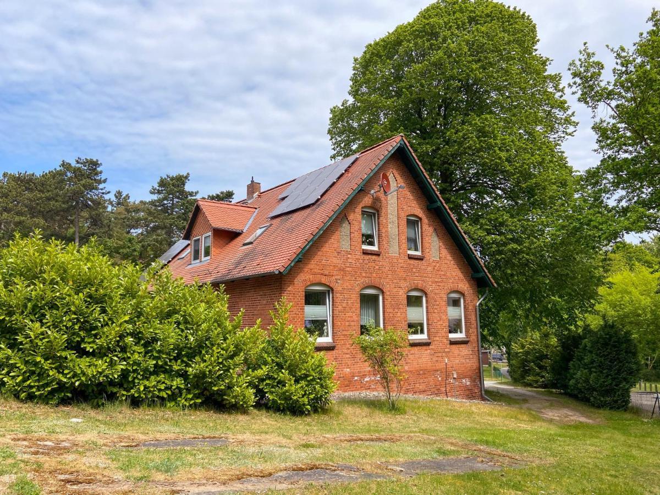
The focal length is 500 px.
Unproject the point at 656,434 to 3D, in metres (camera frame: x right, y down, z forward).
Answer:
(10.01, 5.73, 15.30)

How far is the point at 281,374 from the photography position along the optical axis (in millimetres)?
11711

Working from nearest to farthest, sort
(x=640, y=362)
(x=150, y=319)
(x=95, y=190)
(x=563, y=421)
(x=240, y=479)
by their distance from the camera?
(x=240, y=479)
(x=150, y=319)
(x=563, y=421)
(x=640, y=362)
(x=95, y=190)

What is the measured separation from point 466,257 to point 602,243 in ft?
16.1

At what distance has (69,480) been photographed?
5.34 m

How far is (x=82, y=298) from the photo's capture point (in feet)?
32.2

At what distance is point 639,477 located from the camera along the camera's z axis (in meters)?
8.67

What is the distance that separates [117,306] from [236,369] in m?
2.92

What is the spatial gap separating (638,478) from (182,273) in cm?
1721

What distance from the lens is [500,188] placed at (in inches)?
913

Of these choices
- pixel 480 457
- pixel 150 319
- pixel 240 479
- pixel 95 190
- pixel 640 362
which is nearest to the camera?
pixel 240 479

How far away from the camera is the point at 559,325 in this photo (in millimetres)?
24266

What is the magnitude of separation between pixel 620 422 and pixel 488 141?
11.8 m

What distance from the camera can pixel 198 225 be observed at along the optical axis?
21391mm

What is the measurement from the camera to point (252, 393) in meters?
11.1

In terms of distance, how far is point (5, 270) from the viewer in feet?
33.4

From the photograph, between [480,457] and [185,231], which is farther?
[185,231]

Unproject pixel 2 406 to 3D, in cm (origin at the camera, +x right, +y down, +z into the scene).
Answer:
(-580, 281, 883)

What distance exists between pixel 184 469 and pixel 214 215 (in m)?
15.0

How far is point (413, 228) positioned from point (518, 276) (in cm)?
651

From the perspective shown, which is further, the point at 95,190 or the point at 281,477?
the point at 95,190

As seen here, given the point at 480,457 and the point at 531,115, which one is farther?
the point at 531,115

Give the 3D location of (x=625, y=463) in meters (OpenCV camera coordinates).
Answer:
(5.82, 4.27, 9.84)
